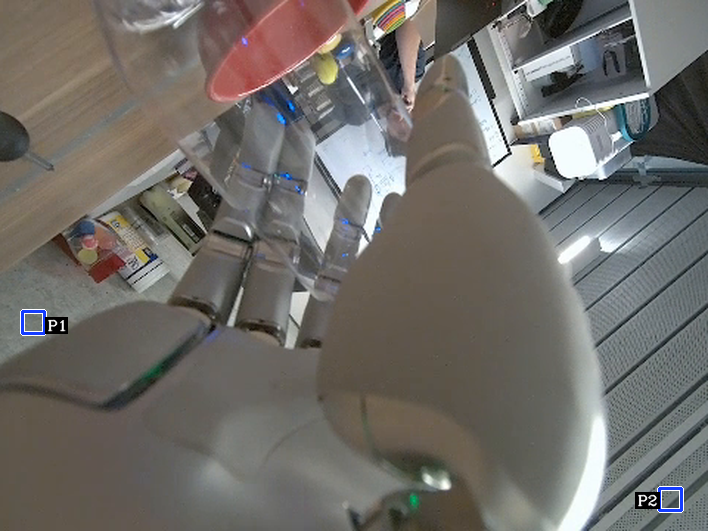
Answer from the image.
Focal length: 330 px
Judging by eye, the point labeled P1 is 0.7 m from the camera.
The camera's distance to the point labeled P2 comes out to 1.0 m.
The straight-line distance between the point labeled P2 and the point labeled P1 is 1.8 m.
